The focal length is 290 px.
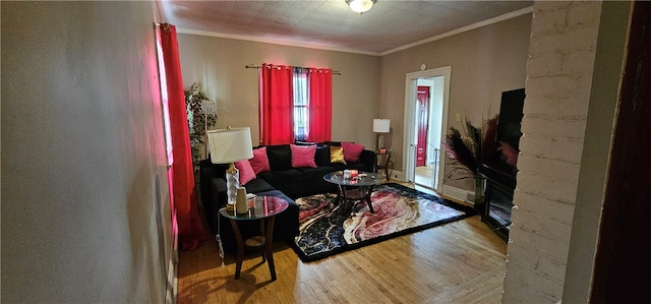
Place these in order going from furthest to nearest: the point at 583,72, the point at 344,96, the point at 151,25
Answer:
the point at 344,96 > the point at 151,25 > the point at 583,72

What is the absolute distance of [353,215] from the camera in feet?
12.3

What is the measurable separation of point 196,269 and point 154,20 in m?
2.17

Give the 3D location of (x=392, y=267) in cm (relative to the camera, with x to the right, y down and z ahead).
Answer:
(58, 101, 256)

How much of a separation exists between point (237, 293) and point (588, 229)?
217 cm

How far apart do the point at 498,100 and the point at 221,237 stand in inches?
148

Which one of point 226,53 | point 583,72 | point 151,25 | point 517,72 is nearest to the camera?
point 583,72

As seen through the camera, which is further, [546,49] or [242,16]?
[242,16]

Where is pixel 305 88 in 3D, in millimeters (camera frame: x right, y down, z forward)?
(-351, -1117, 5191)

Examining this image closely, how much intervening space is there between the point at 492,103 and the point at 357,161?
7.51ft

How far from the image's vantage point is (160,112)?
7.91 ft

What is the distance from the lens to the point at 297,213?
2.97m

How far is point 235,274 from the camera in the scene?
7.95 ft

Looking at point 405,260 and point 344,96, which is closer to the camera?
point 405,260

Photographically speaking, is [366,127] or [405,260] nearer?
[405,260]

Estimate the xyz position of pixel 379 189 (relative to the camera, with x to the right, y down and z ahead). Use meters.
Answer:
(0.92, 0.64, 4.98)

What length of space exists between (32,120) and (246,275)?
2.28 m

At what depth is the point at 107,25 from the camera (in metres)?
0.97

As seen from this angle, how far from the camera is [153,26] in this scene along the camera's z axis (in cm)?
236

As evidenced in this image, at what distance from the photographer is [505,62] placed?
12.4 ft

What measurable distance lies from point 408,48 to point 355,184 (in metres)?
2.95

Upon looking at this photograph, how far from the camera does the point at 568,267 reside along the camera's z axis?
2.57 feet

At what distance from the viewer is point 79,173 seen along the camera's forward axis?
626mm
